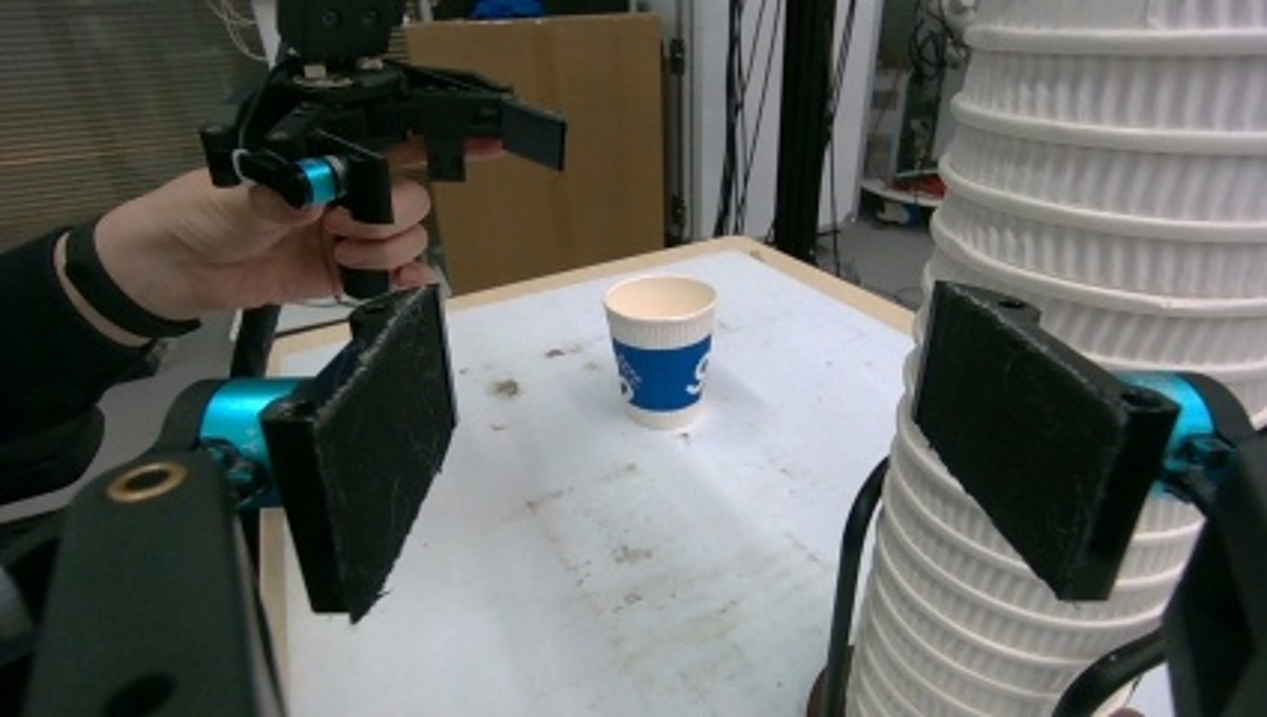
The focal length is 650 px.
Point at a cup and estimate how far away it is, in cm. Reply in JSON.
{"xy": [667, 365], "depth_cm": 43.7}
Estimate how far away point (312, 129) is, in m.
0.239
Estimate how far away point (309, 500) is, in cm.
7.0
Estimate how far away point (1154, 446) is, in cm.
6.9
